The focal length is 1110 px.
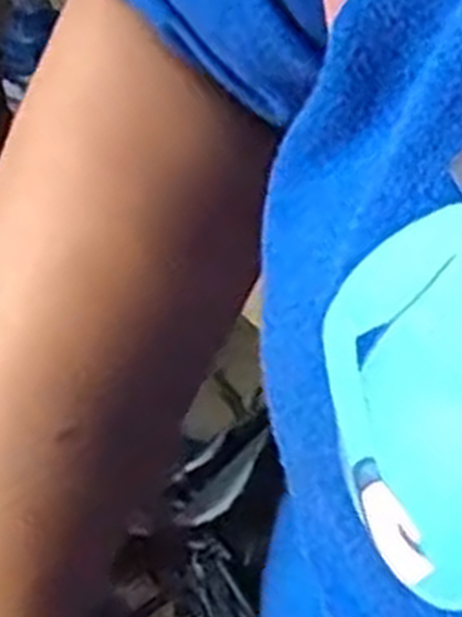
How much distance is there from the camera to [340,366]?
185 mm

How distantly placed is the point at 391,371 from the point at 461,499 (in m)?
0.022

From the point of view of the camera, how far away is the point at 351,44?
19.0 centimetres

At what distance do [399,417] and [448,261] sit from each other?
0.026m

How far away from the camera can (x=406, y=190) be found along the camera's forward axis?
17.3 centimetres

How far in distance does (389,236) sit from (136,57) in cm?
14.5

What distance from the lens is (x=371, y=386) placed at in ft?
0.586

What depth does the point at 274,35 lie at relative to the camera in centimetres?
27.8

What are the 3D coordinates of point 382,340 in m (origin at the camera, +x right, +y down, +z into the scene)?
(0.024, 0.005, 0.177)

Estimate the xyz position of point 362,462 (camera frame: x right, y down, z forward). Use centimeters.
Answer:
(2.1, 2.5, 18.1)

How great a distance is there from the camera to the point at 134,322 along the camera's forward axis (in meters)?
0.288

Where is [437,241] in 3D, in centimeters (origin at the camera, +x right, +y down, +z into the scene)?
(3.2, -1.0, 17.0)

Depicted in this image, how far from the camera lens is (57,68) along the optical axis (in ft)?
1.035

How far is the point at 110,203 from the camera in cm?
28.9

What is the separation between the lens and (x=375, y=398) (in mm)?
179

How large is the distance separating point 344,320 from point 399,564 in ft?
0.128
